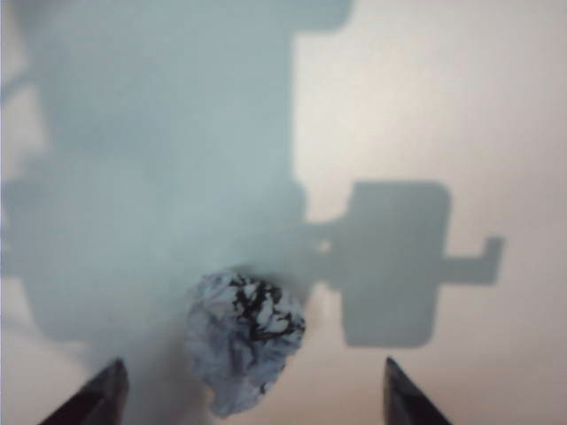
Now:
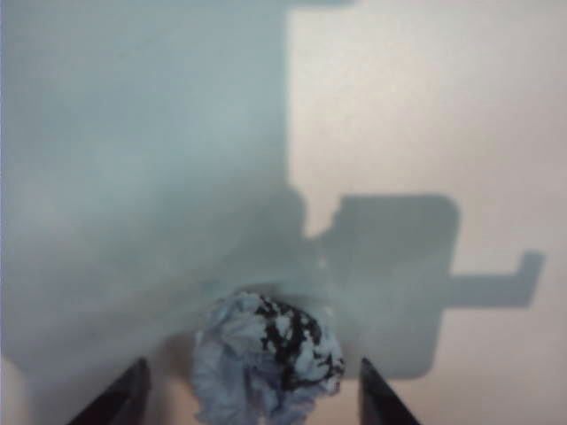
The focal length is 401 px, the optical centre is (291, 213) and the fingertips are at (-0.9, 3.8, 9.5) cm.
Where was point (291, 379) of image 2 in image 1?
[257, 331]
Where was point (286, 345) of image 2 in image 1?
[250, 304]
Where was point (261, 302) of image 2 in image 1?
[236, 277]
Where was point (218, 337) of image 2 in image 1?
[203, 307]
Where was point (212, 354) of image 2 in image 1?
[200, 322]
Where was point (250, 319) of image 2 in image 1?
[225, 288]
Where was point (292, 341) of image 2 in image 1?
[256, 301]
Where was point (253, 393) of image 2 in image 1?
[235, 353]
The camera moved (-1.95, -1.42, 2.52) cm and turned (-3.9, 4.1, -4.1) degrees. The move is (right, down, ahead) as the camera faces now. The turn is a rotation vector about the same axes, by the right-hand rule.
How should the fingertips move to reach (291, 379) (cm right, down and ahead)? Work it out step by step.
Same point in image 1: (257, 331)
Lens distortion: small
Without the rotation = (257, 331) rotated by (3.9, -4.1, 4.1) degrees = (221, 299)
Shift in y = 299 − 379 = -80 px
Pixels from centre = 299 − 213 = 86 px
Depth = (focal length × move down − pixels from centre × move ahead) / shift = (401 × (-1.42) − 86 × 2.52) / (-80) = (-569.42 − 216.72) / (-80) = -786.14 / (-80) = 9.8 cm
Right of the camera = (x − centre x) × depth / focal length = (291 − 291) × 9.8 / 401 = 0.0 cm
Down from the camera = (y − centre y) × depth / focal length = (379 − 213) × 9.8 / 401 = 4.1 cm
From the fingertips = (right, down, depth) − fingertips = (0.0, 4.1, 9.8) − (-0.9, 3.8, 9.5) = (0.9, 0.3, 0.3) cm
Between the fingers? yes
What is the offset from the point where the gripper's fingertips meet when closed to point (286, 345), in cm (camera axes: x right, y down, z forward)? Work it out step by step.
Same point in image 1: (250, 304)
Lens distortion: small
Without the rotation = (250, 304) rotated by (3.9, -4.1, 4.1) degrees = (216, 272)
Shift in y = 272 − 345 = -73 px
Pixels from centre = 272 − 213 = 59 px
Depth = (focal length × move down − pixels from centre × move ahead) / shift = (401 × (-1.42) − 59 × 2.52) / (-73) = (-569.42 − 148.68) / (-73) = -718.1 / (-73) = 9.8 cm
Right of the camera = (x − centre x) × depth / focal length = (286 − 291) × 9.8 / 401 = -0.1 cm
Down from the camera = (y − centre y) × depth / focal length = (345 − 213) × 9.8 / 401 = 3.2 cm
From the fingertips = (right, down, depth) − fingertips = (-0.1, 3.2, 9.8) − (-0.9, 3.8, 9.5) = (0.8, -0.6, 0.3) cm
Between the fingers? maybe
